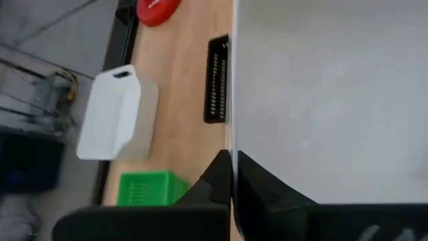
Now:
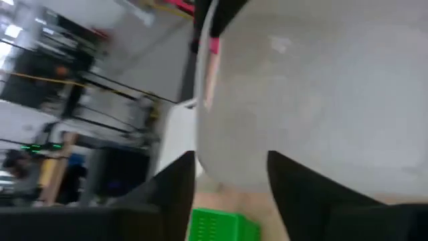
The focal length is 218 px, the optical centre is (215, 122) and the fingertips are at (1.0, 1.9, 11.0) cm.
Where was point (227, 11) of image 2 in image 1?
out of view
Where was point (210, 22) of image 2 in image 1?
out of view
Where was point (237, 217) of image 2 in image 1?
[167, 175]
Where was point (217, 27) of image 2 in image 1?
out of view
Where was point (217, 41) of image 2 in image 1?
out of view
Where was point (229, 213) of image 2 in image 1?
[159, 172]
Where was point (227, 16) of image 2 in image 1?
out of view
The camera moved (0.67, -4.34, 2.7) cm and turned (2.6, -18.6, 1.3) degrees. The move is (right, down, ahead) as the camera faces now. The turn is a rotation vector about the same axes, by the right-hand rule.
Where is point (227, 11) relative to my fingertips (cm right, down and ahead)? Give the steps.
Same point in image 1: out of view, so can't triangulate
Estimated depth ≈ 11.7 cm
Right of the camera = (x - centre x) * depth / focal length = (227 - 215) * 11.7 / 218 = 0.6 cm
Down from the camera = (y - centre y) * depth / focal length = (11 - 122) * 11.7 / 218 = -6.0 cm
Offset = (right, down, depth) - fingertips = (0.6, -6.0, 11.7) - (1.0, 1.9, 11.0) = (-0.4, -7.9, 0.7) cm
Between the fingers? no
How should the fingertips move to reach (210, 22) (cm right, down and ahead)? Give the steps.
Same point in image 1: out of view, so can't triangulate
Estimated depth ≈ 12.0 cm
Right of the camera = (x - centre x) * depth / focal length = (210 - 215) * 12.0 / 218 = -0.3 cm
Down from the camera = (y - centre y) * depth / focal length = (22 - 122) * 12.0 / 218 = -5.5 cm
Offset = (right, down, depth) - fingertips = (-0.3, -5.5, 12.0) - (1.0, 1.9, 11.0) = (-1.3, -7.4, 1.0) cm
Between the fingers? no
